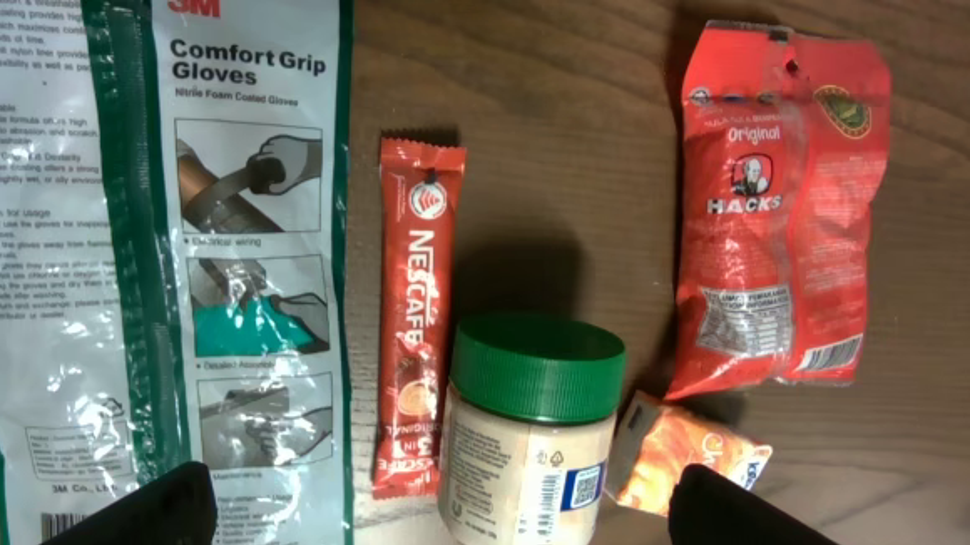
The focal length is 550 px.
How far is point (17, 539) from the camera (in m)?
0.208
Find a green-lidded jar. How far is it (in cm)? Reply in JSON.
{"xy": [537, 373], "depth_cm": 18.3}
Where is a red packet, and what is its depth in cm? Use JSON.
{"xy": [422, 168], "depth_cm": 21.0}
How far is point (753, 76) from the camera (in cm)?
22.1
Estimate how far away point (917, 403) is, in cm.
32.0
